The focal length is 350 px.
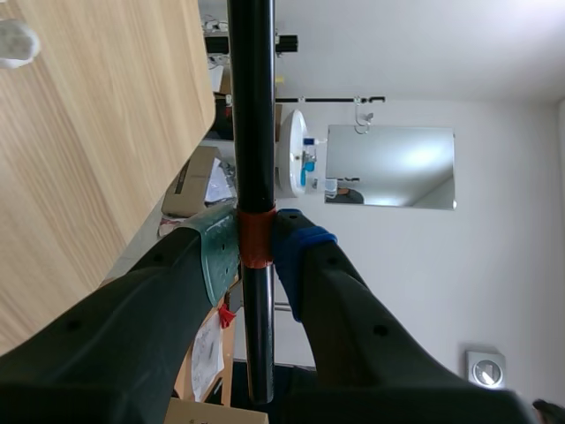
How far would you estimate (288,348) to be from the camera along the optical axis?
2.26 metres

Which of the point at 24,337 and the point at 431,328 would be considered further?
the point at 431,328

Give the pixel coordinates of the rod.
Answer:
[251, 106]

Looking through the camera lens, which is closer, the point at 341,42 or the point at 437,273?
the point at 341,42

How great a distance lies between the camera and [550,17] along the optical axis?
1680 millimetres

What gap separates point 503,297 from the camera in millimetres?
2204

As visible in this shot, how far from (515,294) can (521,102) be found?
1.33 meters

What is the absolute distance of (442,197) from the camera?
2380mm

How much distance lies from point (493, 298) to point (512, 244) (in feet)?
1.24

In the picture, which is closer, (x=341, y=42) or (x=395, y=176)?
(x=341, y=42)

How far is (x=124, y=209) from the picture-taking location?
437 millimetres

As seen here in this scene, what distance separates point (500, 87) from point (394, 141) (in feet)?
2.48

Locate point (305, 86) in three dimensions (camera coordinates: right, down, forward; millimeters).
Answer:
(123, -899, 2505)

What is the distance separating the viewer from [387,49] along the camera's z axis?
203.4 cm

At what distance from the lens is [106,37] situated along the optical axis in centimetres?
38.3

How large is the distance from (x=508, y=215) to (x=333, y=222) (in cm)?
116.5

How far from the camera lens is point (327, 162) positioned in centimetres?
255.7

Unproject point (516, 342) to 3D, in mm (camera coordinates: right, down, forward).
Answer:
(1441, 834, 2144)
